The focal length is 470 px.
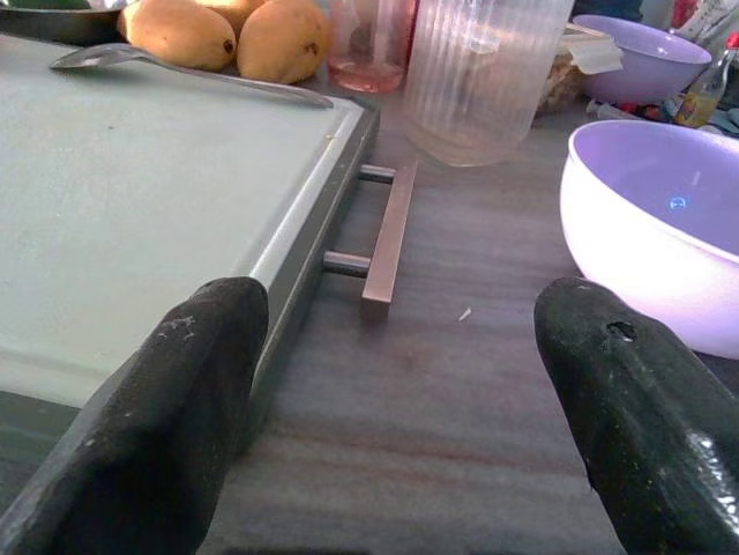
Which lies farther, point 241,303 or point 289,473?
point 289,473

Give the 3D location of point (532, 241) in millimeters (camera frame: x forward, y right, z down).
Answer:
(243, 83, -17)

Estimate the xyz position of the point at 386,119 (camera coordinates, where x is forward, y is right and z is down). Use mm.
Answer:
(353, 10, -116)

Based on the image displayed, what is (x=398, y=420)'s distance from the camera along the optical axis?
0.148 metres

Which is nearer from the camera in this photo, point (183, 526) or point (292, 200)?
point (183, 526)

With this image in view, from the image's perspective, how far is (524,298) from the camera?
204 millimetres

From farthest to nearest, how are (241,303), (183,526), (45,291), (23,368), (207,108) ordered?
(207,108), (45,291), (23,368), (241,303), (183,526)

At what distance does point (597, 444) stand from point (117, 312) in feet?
0.426

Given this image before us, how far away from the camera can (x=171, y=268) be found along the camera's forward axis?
0.158 meters

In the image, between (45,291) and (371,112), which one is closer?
(45,291)

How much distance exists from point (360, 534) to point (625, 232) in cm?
13.0

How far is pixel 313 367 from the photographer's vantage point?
0.522 feet

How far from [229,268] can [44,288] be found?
0.179 feet

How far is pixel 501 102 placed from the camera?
293 millimetres

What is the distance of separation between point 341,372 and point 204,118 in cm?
17.8

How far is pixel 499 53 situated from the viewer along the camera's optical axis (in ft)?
0.891

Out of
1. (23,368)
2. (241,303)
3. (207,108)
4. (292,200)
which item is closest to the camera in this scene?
(241,303)

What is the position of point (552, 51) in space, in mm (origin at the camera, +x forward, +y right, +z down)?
(286, 109, -136)

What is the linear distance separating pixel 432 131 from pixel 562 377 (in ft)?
0.830

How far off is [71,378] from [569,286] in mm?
121

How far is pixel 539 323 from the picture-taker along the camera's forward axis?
0.096 m

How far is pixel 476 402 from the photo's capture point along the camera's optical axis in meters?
0.157

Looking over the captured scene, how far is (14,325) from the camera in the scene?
130 millimetres
